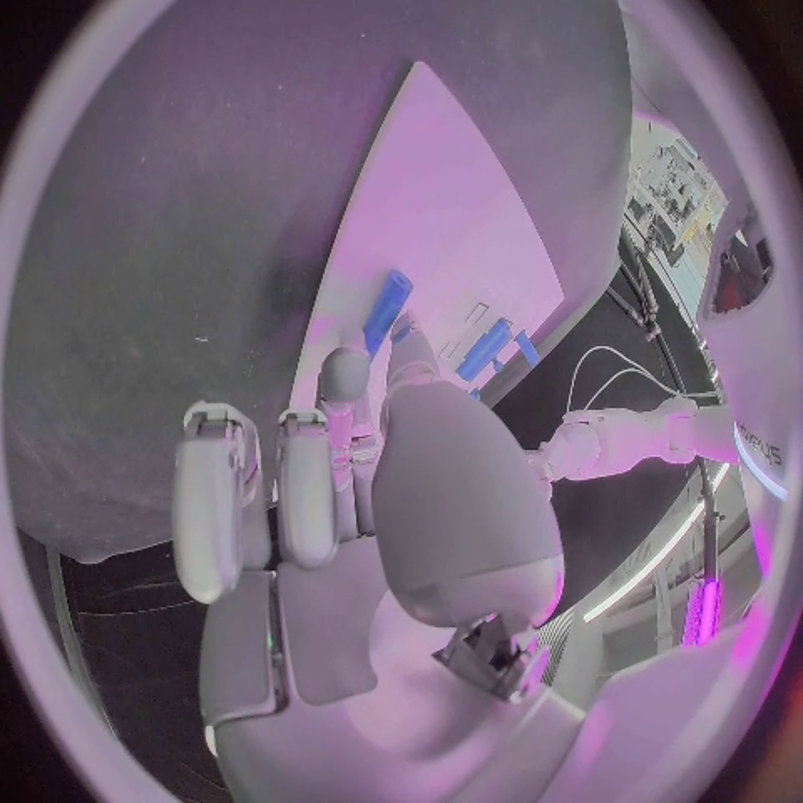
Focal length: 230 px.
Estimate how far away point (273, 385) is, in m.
0.136
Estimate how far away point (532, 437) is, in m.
0.715
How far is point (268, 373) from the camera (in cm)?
12.6
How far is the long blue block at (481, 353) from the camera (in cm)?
20.4
